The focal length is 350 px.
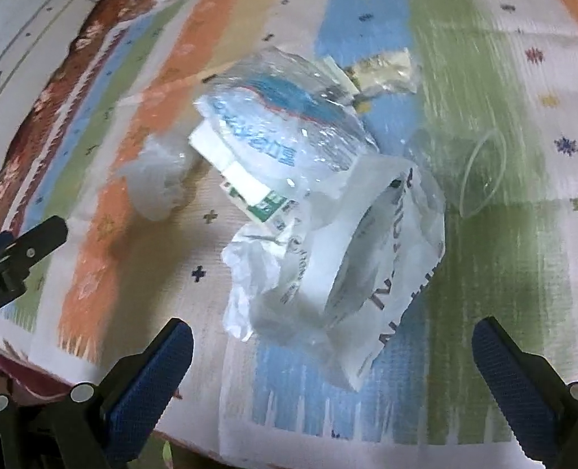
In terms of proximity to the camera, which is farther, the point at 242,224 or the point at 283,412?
the point at 242,224

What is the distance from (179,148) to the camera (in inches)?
13.69

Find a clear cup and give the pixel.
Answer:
[476, 168]

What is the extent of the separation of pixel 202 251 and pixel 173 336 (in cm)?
22.4

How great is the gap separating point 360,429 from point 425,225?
5.64 inches

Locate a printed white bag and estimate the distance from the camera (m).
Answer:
(380, 275), 0.173 m

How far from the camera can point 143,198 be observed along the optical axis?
13.15 inches

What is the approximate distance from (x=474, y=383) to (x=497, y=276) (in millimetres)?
76

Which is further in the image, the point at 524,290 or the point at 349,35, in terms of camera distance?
the point at 349,35

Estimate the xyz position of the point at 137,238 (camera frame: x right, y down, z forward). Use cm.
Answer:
(-17.6, 0.6, 37.5)

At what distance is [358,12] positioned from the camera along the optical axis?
1.283ft

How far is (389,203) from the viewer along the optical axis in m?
0.192

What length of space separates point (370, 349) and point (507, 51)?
33.3cm

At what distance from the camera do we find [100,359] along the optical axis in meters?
0.328

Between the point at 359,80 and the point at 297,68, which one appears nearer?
the point at 297,68

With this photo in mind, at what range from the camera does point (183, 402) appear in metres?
0.267

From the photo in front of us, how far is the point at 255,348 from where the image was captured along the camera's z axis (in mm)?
257

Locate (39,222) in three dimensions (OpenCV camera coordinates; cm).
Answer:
(-46.1, -1.8, 51.6)

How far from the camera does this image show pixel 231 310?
0.234m
